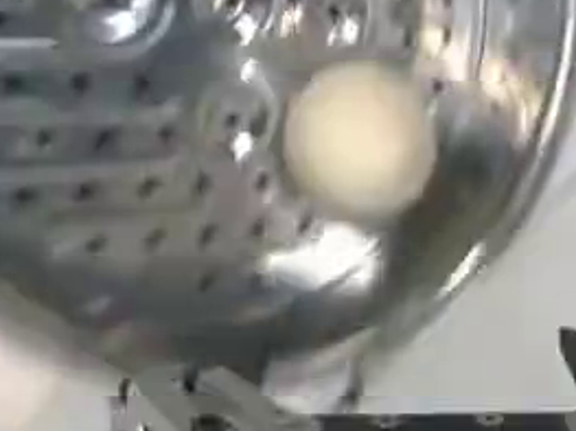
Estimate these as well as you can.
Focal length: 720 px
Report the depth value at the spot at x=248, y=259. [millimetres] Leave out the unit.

342

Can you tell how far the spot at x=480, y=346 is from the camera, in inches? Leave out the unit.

21.0

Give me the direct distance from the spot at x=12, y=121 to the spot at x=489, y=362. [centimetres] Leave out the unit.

36.7

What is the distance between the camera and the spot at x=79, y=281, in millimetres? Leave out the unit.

313

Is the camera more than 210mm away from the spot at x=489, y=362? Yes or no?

yes

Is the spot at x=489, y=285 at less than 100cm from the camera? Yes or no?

yes

